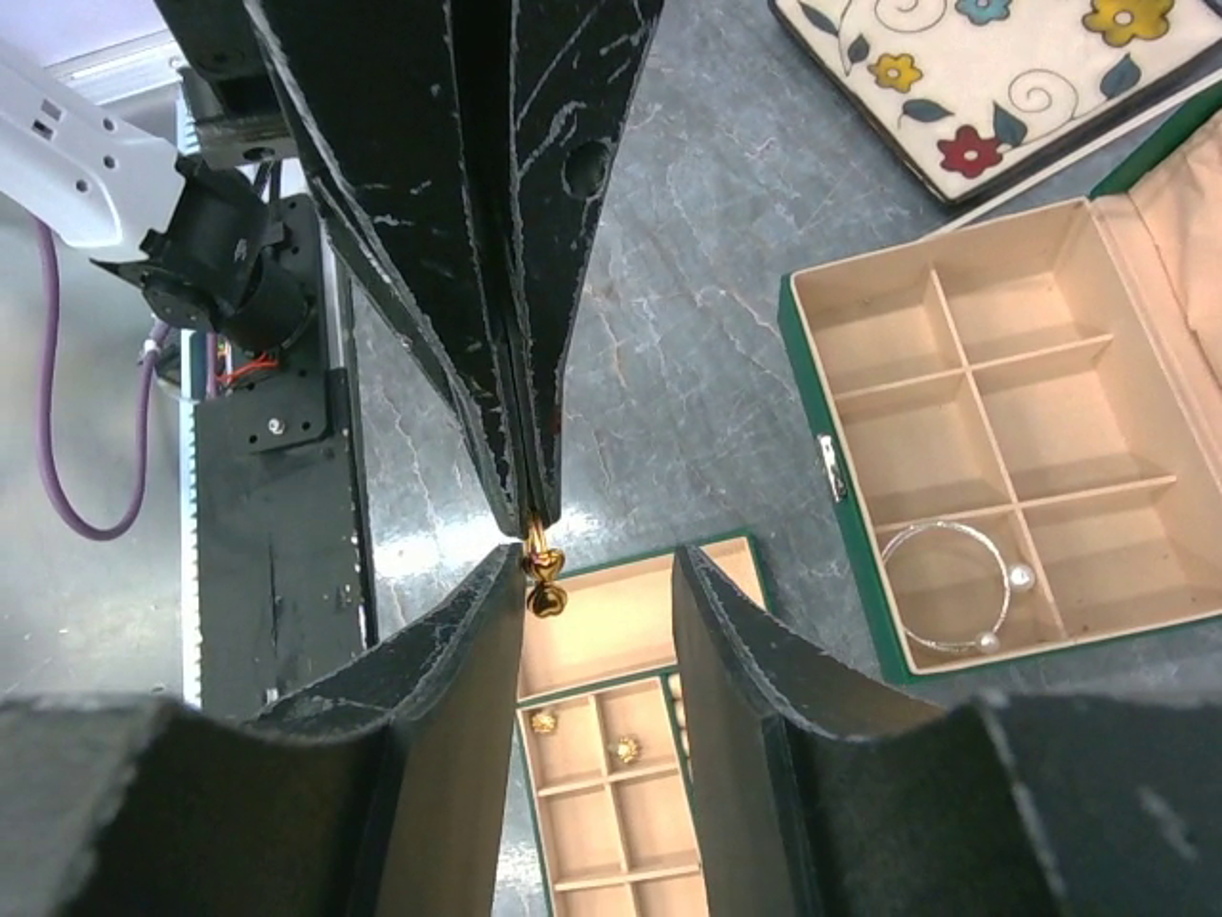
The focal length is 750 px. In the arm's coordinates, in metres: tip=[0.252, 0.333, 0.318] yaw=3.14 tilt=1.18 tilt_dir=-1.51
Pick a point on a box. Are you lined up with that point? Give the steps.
Box: pixel (1007, 377)
Where the gripper would land, going straight down: (680, 650)
Error right in the picture ~ 0.194 m
Error up in the picture ~ 0.147 m
Picture right, in the arm's axes = (cos(yaw), sin(yaw)) = (cos(3.14), sin(3.14)) = (-1.000, 0.002)
Picture up, in the arm's axes = (-sin(yaw), cos(yaw)) = (-0.002, -1.000)
Move = error right * picture right + error up * picture up = 0.194 * (-1.000, 0.002) + 0.147 * (-0.002, -1.000) = (-0.194, -0.147) m
New position = tip + move = (0.252, 0.333) + (-0.194, -0.147) = (0.058, 0.186) m
Length of the move = sqrt((-0.194)**2 + (-0.147)**2) = 0.243 m
Lined up (within 0.02 m)? 0.243 >= 0.02, so no
